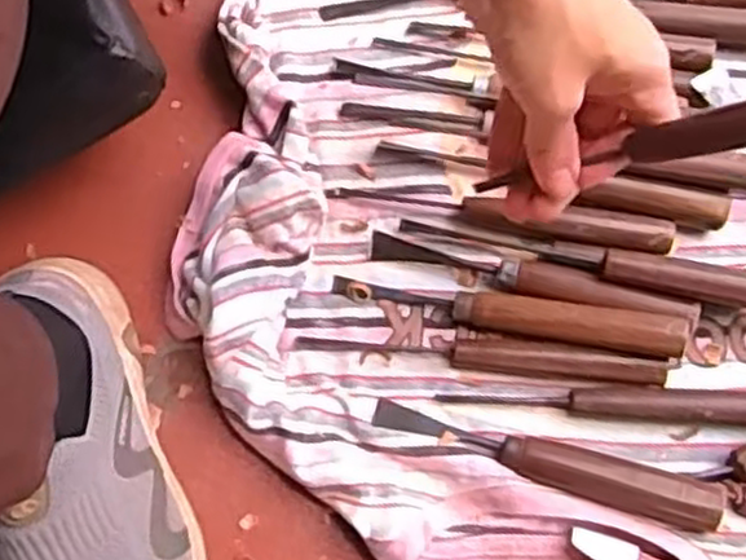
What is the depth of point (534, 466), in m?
0.442
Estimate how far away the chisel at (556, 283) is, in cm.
48.0
